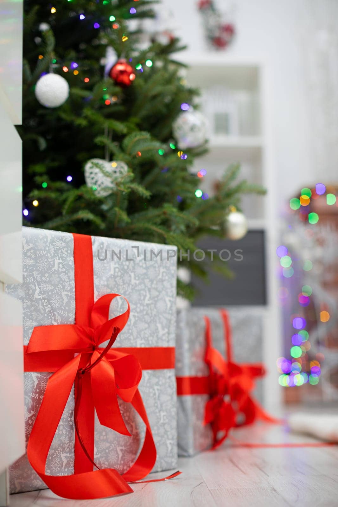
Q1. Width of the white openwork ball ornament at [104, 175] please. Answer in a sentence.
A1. For the white openwork ball ornament at [104, 175], the width is 0.3 feet.

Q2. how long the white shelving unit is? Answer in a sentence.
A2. The true length of the white shelving unit, not its pixel size, is 4.5 feet.

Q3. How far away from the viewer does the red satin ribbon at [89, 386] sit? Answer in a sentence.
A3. Measured from the camera, the red satin ribbon at [89, 386] is 3.7 feet away.

